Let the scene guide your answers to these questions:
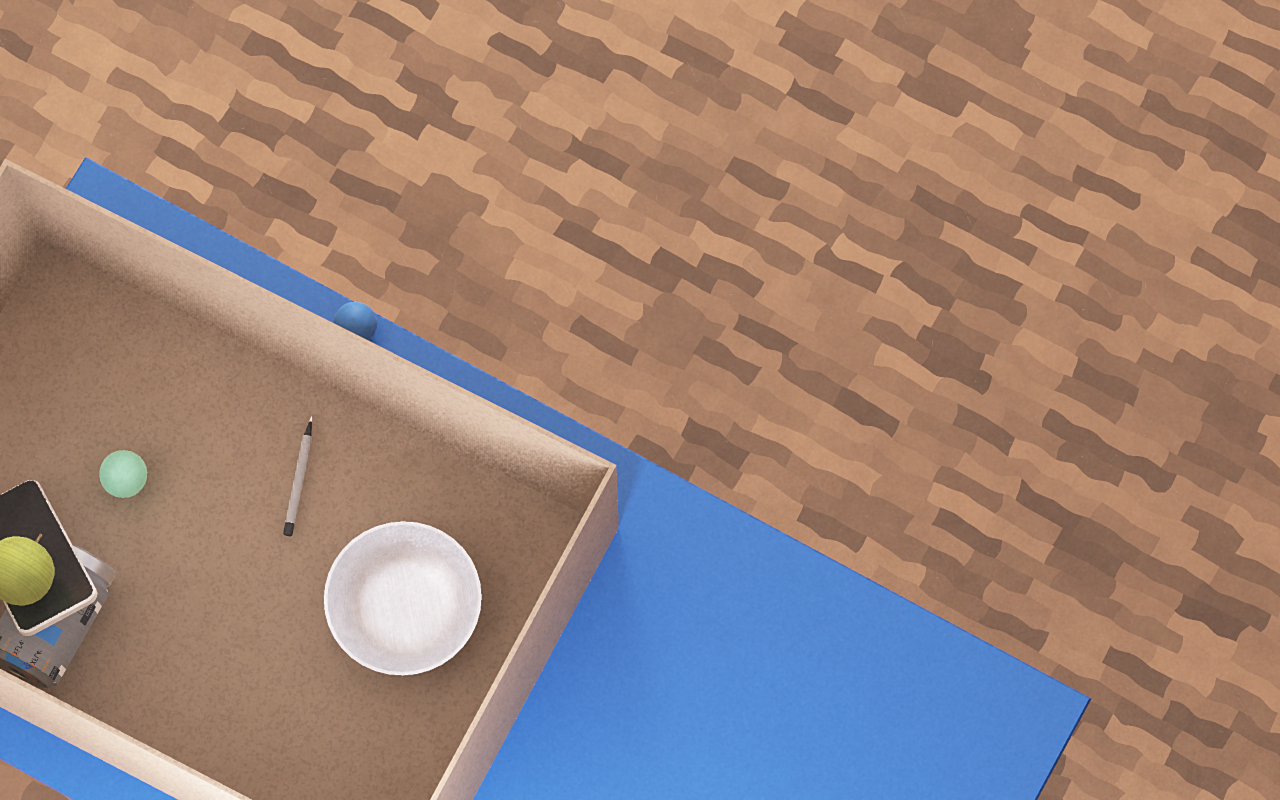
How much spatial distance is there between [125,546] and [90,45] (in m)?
1.190

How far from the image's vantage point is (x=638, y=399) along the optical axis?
473.0cm

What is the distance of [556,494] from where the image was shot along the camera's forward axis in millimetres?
3786

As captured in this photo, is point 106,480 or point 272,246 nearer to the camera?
point 106,480

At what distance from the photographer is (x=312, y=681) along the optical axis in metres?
3.765

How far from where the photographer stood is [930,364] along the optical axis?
473.9 centimetres

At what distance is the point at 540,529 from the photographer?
12.475 ft

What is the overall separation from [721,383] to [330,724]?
109.0cm

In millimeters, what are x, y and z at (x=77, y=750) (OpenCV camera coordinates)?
(-500, 312, 3752)

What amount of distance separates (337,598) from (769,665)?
15.37 inches

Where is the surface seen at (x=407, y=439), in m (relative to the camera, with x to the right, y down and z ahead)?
(-0.211, 0.036, 3.826)

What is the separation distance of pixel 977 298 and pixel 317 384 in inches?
45.09

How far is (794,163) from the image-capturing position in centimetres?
480.5

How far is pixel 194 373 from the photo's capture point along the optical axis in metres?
3.843

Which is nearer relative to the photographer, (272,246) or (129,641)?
(129,641)

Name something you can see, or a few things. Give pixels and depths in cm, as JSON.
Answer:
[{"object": "bowl", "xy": [402, 598], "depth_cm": 378.1}, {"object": "phone", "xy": [69, 571], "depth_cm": 370.0}]

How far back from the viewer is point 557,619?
370.5 cm

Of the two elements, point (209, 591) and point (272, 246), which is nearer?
point (209, 591)
